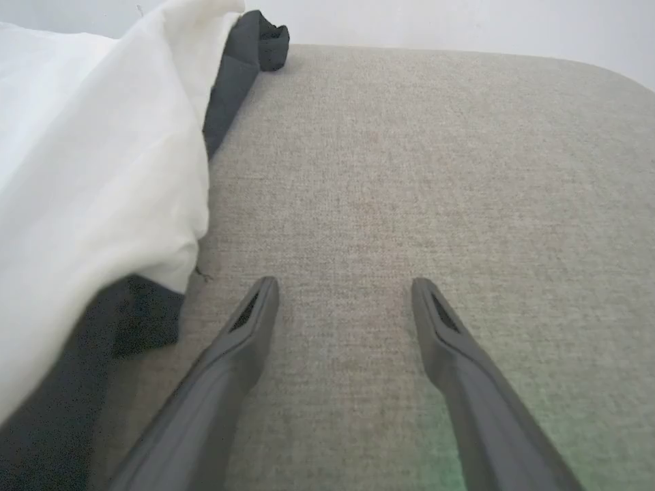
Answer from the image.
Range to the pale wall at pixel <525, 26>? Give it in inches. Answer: 16.6 in
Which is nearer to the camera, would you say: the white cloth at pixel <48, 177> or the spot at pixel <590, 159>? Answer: the white cloth at pixel <48, 177>
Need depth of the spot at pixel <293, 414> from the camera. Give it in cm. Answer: 8.7 cm
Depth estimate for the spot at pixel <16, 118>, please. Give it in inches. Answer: 6.8 in
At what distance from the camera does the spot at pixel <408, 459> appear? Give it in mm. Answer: 81 mm
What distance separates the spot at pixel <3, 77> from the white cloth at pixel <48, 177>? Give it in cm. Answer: 20.2 cm
